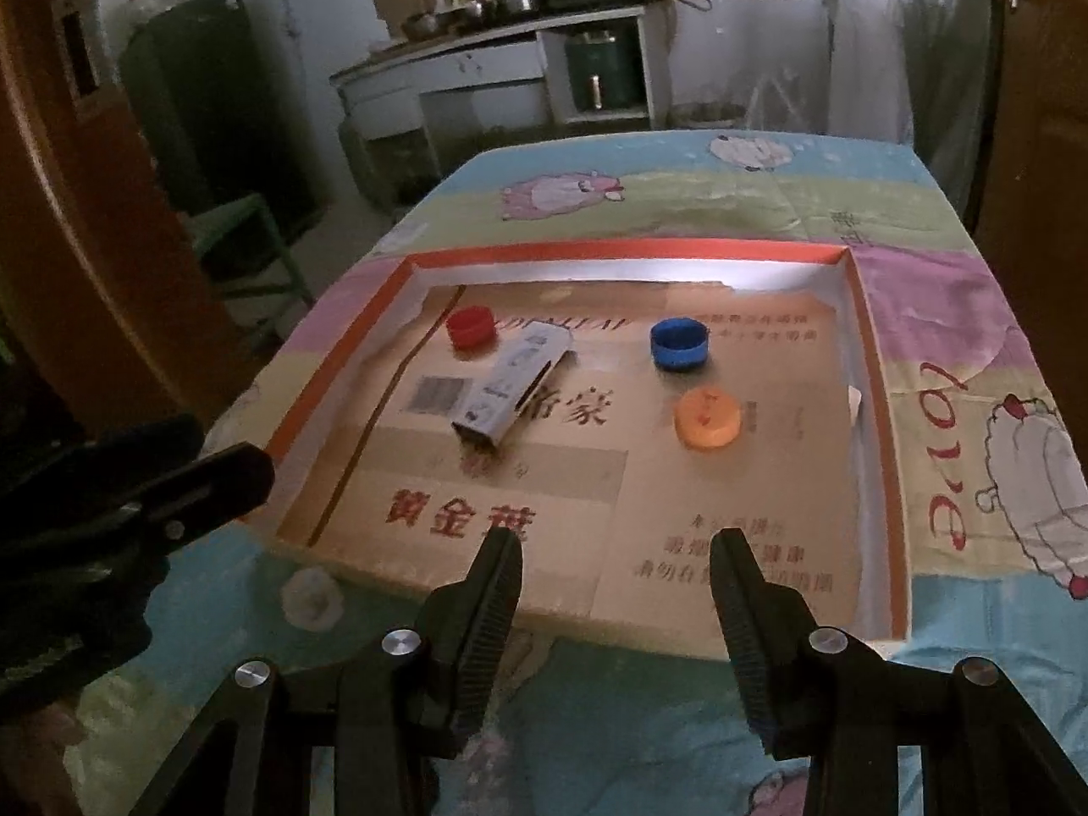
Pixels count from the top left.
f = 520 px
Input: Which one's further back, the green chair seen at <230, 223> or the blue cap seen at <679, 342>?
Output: the green chair
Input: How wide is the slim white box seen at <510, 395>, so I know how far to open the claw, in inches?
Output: around 1.1 in
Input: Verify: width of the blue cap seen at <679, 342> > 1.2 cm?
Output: yes
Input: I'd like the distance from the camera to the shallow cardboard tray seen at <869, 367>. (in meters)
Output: around 0.223 m
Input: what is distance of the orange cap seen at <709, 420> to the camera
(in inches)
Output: around 8.8 in
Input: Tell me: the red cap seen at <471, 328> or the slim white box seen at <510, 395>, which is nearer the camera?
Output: the slim white box
